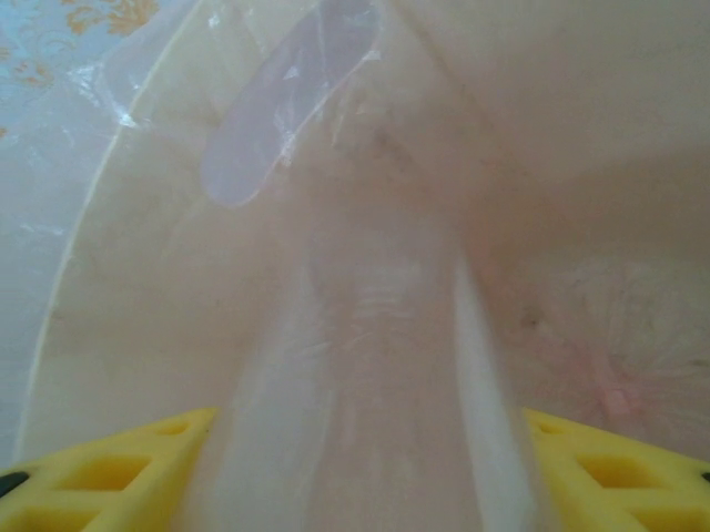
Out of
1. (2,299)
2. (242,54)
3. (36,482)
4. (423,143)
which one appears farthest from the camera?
(423,143)

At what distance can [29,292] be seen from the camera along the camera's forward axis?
0.389 feet

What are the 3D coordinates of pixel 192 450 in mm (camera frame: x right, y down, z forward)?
(-28, 32, 73)

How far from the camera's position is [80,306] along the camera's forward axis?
0.407ft

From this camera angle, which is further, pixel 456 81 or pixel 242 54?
pixel 456 81

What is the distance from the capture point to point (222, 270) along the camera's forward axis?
0.553 ft

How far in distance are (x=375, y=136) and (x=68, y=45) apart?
17.7 centimetres

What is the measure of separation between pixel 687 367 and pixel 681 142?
136 millimetres

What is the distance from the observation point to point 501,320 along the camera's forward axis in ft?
1.029

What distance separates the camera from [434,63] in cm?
17.1

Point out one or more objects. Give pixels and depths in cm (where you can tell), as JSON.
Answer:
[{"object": "pink-lined bin", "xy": [577, 166], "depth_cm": 22.9}, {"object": "clear bottle", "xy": [366, 333]}]

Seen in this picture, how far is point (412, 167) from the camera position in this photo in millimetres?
216

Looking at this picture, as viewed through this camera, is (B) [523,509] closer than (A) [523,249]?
Yes

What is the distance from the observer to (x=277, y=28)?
14.1cm

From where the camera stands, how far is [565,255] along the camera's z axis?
29.5 centimetres

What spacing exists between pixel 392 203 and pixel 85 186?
139 mm

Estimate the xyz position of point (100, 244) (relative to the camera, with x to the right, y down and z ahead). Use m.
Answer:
(-0.078, -0.005, 0.129)

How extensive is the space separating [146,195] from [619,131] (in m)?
0.202
